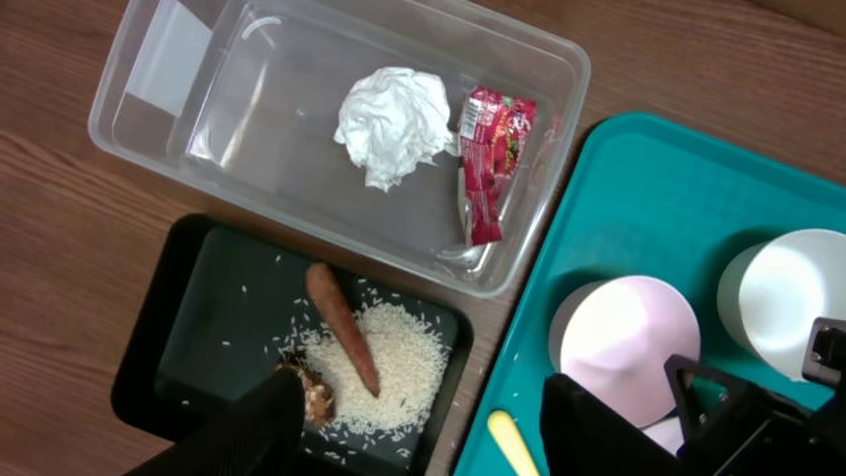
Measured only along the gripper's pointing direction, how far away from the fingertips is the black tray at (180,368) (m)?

0.229

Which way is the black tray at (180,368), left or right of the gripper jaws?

left

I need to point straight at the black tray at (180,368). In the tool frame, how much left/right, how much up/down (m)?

left: 0.226 and down: 0.207

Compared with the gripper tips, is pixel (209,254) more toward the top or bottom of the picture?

top

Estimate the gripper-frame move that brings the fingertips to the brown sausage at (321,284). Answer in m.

left: 0.088, down: 0.123 and forward: 0.240

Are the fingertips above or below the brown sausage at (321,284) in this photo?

below

